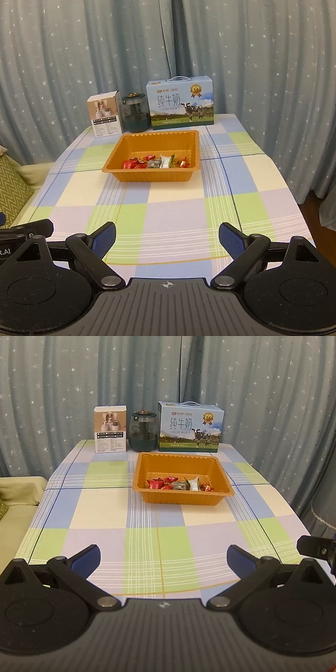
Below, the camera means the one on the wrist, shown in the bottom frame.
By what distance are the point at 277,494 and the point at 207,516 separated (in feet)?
1.075

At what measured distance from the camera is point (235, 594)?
0.064 metres

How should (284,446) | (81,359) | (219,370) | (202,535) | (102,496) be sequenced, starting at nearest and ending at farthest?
(202,535) < (102,496) < (81,359) < (219,370) < (284,446)

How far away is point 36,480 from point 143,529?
0.822 metres

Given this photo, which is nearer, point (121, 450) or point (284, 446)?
point (121, 450)

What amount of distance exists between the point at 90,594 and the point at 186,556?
36.4 cm

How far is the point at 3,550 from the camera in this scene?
25.84 inches

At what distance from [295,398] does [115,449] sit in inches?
45.65

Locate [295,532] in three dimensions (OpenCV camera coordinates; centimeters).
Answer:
(38.5, 8.6, 48.5)

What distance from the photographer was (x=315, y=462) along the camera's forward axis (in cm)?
117.2

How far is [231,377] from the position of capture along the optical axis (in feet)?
2.652

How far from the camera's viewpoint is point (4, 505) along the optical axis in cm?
86.1

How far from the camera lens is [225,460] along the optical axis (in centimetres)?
81.1

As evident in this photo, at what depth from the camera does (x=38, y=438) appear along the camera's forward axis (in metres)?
0.858

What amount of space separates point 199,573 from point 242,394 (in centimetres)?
95.6

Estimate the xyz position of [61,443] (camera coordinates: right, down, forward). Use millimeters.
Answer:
(-604, -343, 936)

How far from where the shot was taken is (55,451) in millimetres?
960

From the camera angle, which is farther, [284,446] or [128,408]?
[284,446]

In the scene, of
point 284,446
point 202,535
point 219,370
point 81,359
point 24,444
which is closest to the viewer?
point 202,535

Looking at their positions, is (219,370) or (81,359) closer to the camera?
(81,359)

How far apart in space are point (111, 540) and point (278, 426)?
4.038 ft

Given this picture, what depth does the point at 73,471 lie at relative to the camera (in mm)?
636

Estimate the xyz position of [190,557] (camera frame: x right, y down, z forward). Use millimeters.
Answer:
(49, 118, 410)
